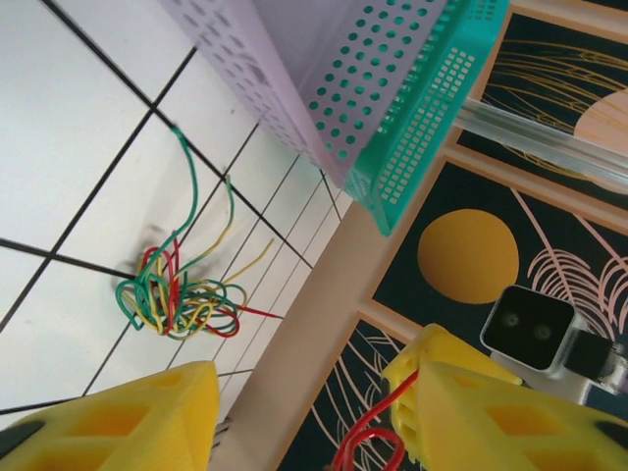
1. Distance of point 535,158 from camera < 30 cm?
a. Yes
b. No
b
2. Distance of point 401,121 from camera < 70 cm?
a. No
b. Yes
b
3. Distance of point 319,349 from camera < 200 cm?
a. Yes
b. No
a
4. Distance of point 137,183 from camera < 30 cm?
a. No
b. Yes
b
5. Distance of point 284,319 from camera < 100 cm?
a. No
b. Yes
b
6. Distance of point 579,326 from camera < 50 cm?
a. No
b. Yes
b
